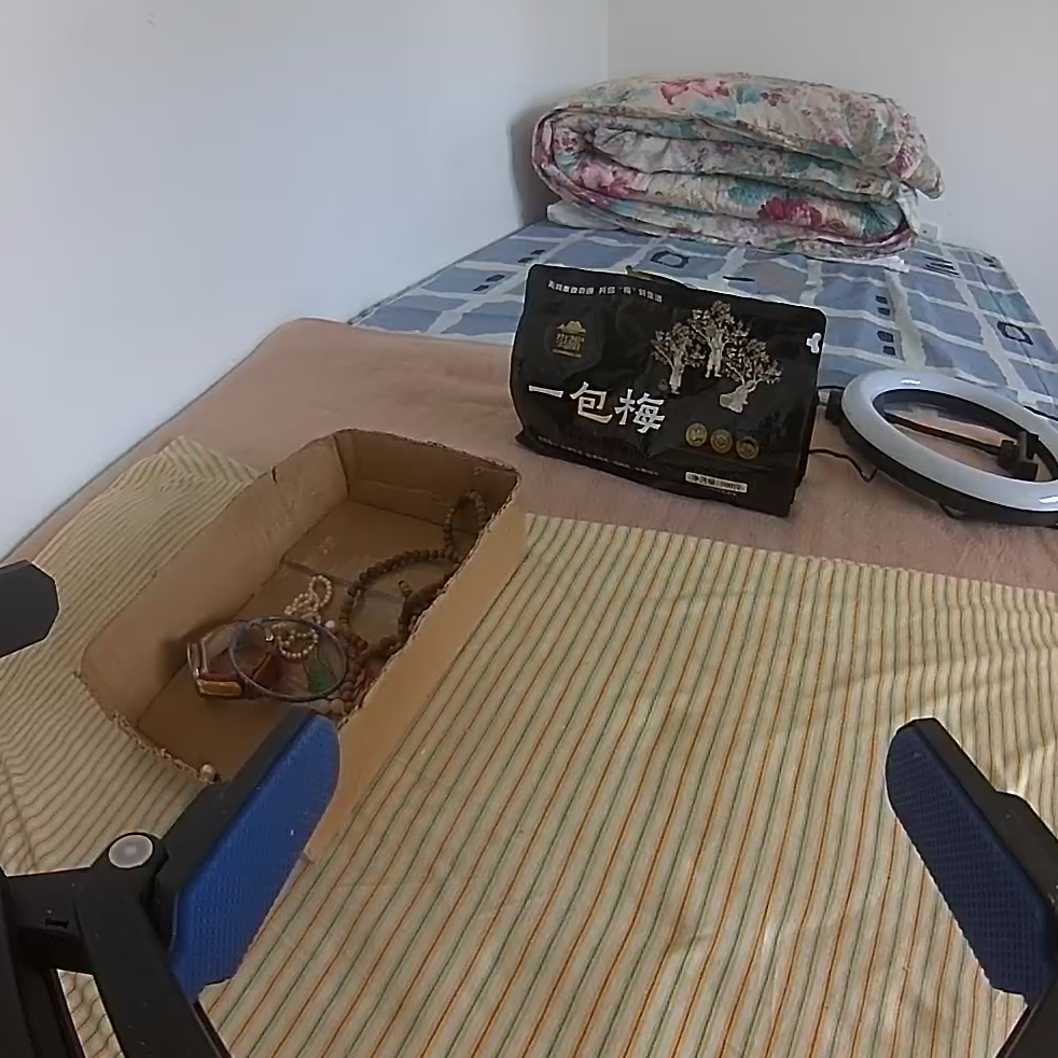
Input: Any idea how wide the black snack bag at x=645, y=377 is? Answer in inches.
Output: 6.0 in
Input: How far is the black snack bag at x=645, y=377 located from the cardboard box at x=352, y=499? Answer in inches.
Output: 9.4 in
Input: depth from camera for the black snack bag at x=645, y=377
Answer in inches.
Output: 19.1 in
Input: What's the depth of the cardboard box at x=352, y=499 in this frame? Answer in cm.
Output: 47.6 cm
